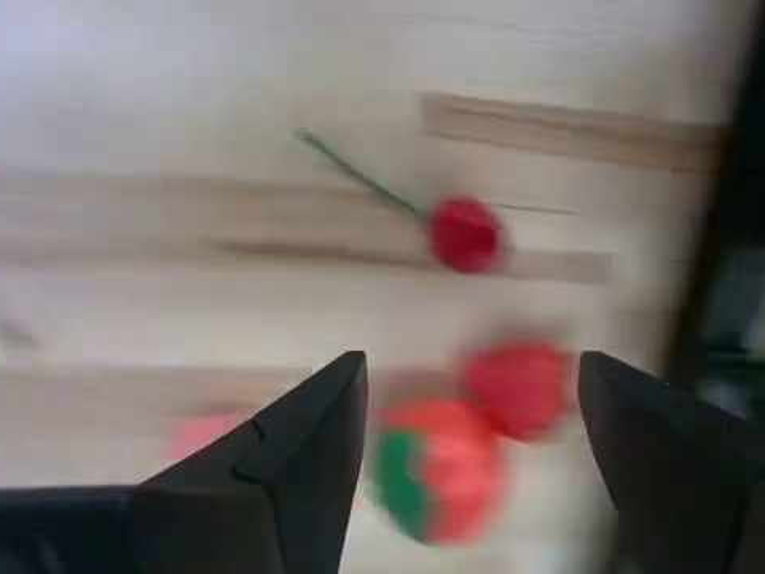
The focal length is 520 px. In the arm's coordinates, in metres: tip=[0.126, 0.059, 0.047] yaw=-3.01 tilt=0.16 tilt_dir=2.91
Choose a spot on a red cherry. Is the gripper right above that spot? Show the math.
Red cherry: at (466, 231)
Where the gripper would land: (440, 267)
Gap right in the image ≈ 0.007 m
Gap up in the image ≈ 0.013 m
Image right, in the arm's axes = (cos(yaw), sin(yaw)) = (cos(-3.01), sin(-3.01)) = (-0.991, -0.131)
Image up, in the arm's axes = (-sin(yaw), cos(yaw)) = (0.131, -0.991)
Move = gap right × image right + gap up × image up = 0.007 × (-0.991, -0.131) + 0.013 × (0.131, -0.991) = (-0.005, -0.014) m
Target = tip + move = (0.126, 0.059) + (-0.005, -0.014) = (0.121, 0.045) m
Distance to move = √((-0.005)² + (-0.014)²) = 0.015 m
Lined up (within 0.02 m)? 0.015 < 0.02, so yes
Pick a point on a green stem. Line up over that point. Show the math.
Green stem: at (303, 134)
Where the gripper would land: (440, 267)
Gap right in the image ≈ -0.039 m
Gap up in the image ≈ 0.042 m
Image right, in the arm's axes = (cos(yaw), sin(yaw)) = (cos(-3.01), sin(-3.01)) = (-0.991, -0.131)
Image up, in the arm's axes = (-sin(yaw), cos(yaw)) = (0.131, -0.991)
Move = gap right × image right + gap up × image up = -0.039 × (-0.991, -0.131) + 0.042 × (0.131, -0.991) = (0.044, -0.037) m
Target = tip + move = (0.126, 0.059) + (0.044, -0.037) = (0.170, 0.022) m
Distance to move = √(0.044² + (-0.037)²) = 0.057 m
Already lined up (within 0.02 m)? 0.057 ≥ 0.02, so no
